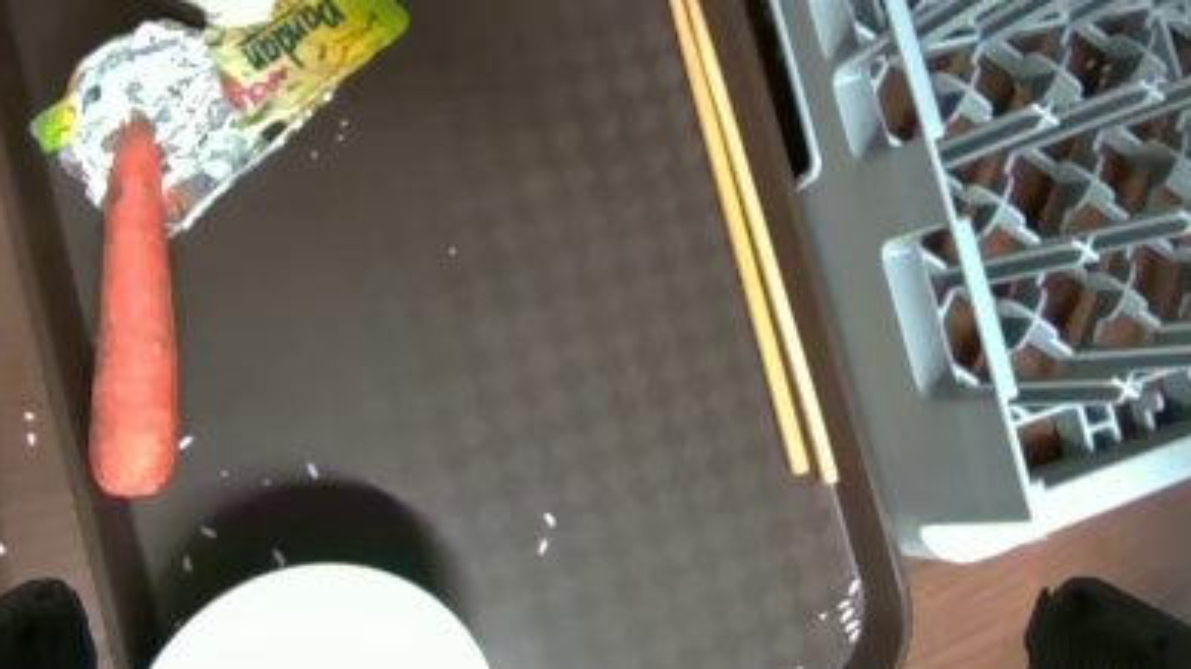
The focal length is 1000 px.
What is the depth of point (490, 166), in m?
0.40
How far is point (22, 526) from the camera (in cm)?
34.7
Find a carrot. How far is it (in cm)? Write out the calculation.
Pixel: (135, 392)
Endpoints: (135, 120), (135, 496)
Span in the image = 496 - 120 = 376 px
True span ≈ 13.3 cm
Depth = focal length × true span / span in the image = 1000 × 13.3 / 376 = 35.4 cm
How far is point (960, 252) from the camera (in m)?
0.34
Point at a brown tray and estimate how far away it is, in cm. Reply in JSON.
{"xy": [468, 340], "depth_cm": 39.3}
